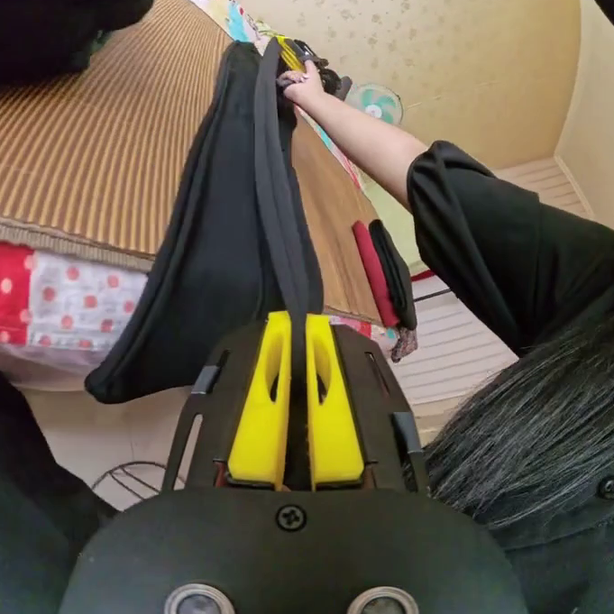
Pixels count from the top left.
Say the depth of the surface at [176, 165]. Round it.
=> 0.2 meters
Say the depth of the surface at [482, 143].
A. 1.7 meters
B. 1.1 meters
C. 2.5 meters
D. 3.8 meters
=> A
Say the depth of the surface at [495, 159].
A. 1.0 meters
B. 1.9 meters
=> B
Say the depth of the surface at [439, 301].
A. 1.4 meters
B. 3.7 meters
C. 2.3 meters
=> C
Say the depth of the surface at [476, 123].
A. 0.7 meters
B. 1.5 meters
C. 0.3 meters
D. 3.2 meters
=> B
